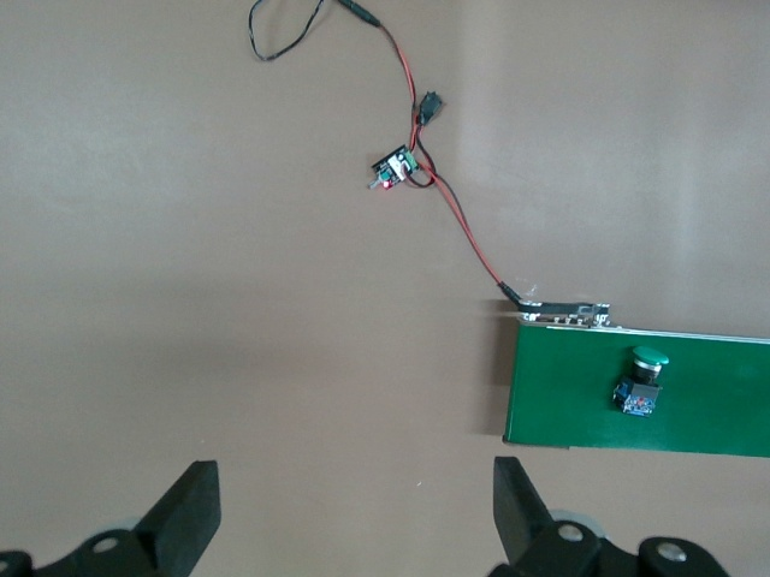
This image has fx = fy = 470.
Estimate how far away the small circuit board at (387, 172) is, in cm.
58.5
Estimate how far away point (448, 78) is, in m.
0.57
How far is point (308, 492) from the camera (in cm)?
65.3
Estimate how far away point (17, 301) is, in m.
0.60
